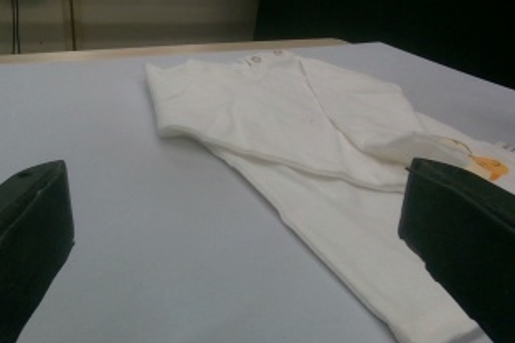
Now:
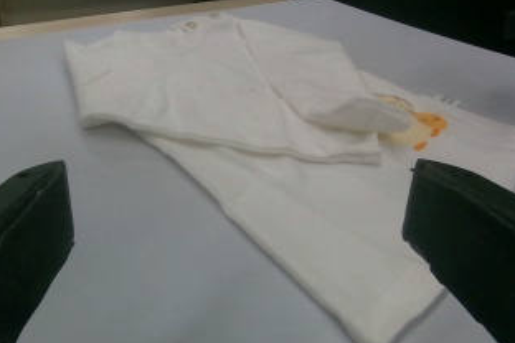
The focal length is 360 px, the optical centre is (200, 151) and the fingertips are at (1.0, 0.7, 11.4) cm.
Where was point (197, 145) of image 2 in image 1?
[260, 162]
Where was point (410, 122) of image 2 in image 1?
[467, 161]
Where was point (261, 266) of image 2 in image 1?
[314, 270]
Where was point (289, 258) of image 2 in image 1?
[341, 266]
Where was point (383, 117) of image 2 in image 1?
[440, 154]
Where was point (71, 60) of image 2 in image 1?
[152, 80]
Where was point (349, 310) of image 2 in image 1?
[397, 317]
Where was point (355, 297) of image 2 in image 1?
[404, 307]
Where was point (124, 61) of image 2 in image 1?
[196, 85]
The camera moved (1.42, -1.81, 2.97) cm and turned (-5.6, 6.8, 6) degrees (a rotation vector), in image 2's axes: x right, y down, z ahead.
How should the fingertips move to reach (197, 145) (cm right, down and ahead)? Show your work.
Match in image 1: (260, 162)
Lens distortion: small
Without the rotation = (260, 162) rotated by (5.6, -6.8, -6) degrees = (216, 123)
Shift in y = 123 − 145 = -22 px
Pixels from centre = 123 − 151 = -28 px
Depth = (focal length × move down − pixels from centre × move ahead) / shift = (360 × (-1.81) − (-28) × 2.97) / (-22) = (-651.6 − (-83.16)) / (-22) = -568.44 / (-22) = 25.8 cm
Right of the camera = (x − centre x) × depth / focal length = (197 − 200) × 25.8 / 360 = -0.2 cm
Down from the camera = (y − centre y) × depth / focal length = (145 − 151) × 25.8 / 360 = -0.4 cm
From the fingertips = (right, down, depth) − fingertips = (-0.2, -0.4, 25.8) − (1.0, 0.7, 11.4) = (-1.2, -1.1, 14.4) cm
Between the fingers? no
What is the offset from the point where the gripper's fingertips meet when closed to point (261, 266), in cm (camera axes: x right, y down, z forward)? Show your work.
Match in image 1: (314, 270)
Lens distortion: small
Without the rotation = (314, 270) rotated by (5.6, -6.8, -6) degrees = (276, 220)
Shift in y = 220 − 266 = -46 px
Pixels from centre = 220 − 151 = 69 px
Depth = (focal length × move down − pixels from centre × move ahead) / shift = (360 × (-1.81) − 69 × 2.97) / (-46) = (-651.6 − 204.93) / (-46) = -856.53 / (-46) = 18.6 cm
Right of the camera = (x − centre x) × depth / focal length = (261 − 200) × 18.6 / 360 = 3.2 cm
Down from the camera = (y − centre y) × depth / focal length = (266 − 151) × 18.6 / 360 = 5.9 cm
From the fingertips = (right, down, depth) − fingertips = (3.2, 5.9, 18.6) − (1.0, 0.7, 11.4) = (2.2, 5.2, 7.2) cm
Between the fingers? no
